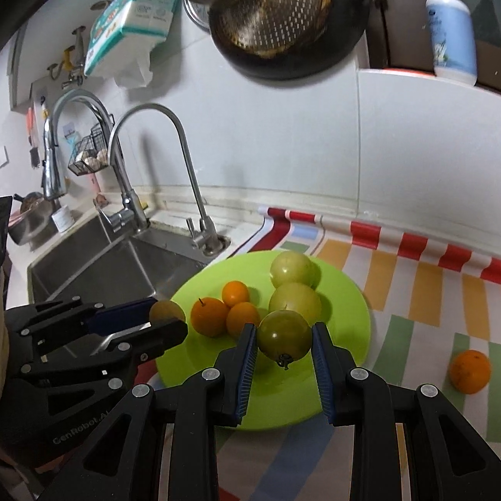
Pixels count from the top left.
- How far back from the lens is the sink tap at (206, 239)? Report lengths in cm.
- Around 37.0 centimetres.
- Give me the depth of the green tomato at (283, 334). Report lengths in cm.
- Around 10.9 centimetres.
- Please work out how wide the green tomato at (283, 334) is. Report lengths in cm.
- Around 2.7 centimetres.
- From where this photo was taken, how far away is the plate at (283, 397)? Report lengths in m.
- Around 0.169 metres.
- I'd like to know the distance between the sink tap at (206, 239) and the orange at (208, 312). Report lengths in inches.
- Around 7.3 inches.
